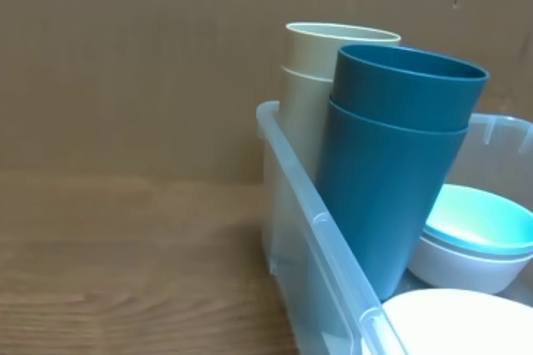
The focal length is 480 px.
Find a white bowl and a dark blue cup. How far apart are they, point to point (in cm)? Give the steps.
White bowl: pixel (446, 267), depth ≈ 40.2 cm
Dark blue cup: pixel (407, 87), depth ≈ 25.8 cm
Gap across the image ≈ 13.6 cm
Depth gap = 40.2 - 25.8 = 14.4 cm
Distance = sqrt(gap across the image^2 + depth gap^2) = sqrt(13.6^2 + 14.4^2) = 19.8 cm
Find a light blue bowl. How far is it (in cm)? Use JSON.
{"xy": [479, 221], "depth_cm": 44.8}
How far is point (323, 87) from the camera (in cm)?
35.8
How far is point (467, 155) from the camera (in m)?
0.48
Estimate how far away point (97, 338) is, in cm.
34.9
